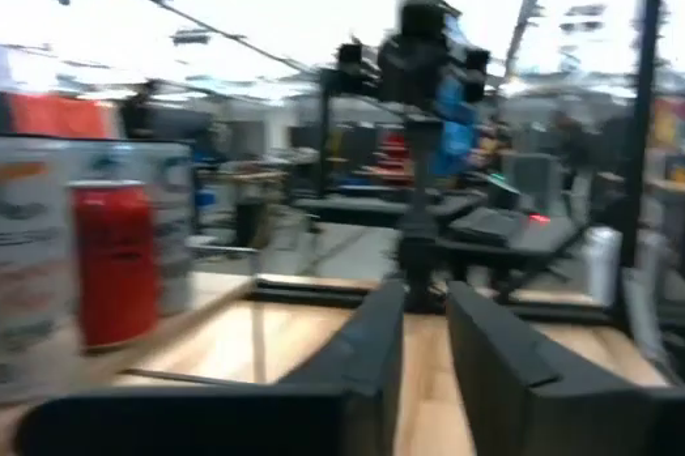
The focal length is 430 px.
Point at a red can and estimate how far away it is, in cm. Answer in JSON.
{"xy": [111, 203], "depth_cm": 29.8}
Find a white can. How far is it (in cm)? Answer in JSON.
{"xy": [21, 280], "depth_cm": 23.5}
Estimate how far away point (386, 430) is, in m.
0.063
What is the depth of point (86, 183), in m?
0.298
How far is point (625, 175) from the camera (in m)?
0.708
